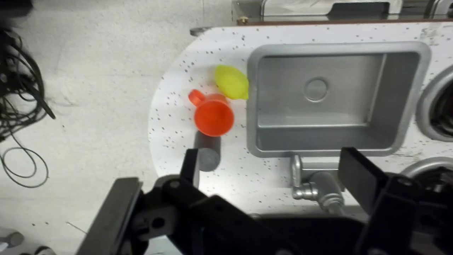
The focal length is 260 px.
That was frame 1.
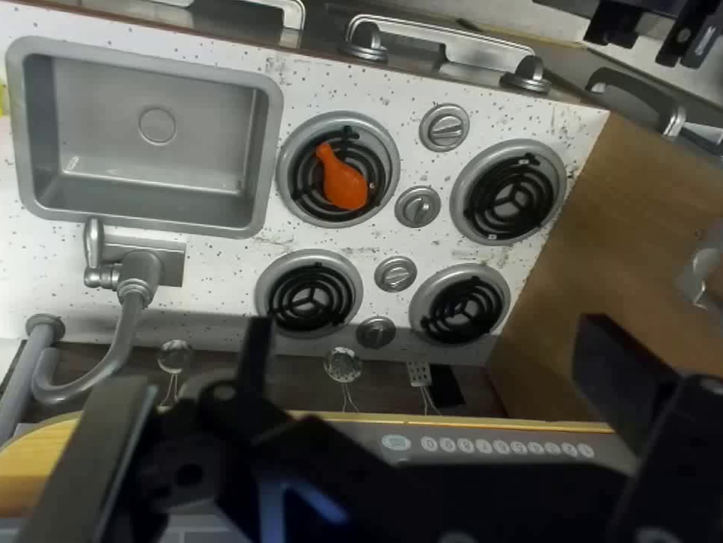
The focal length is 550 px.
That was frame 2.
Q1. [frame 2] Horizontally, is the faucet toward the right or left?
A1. left

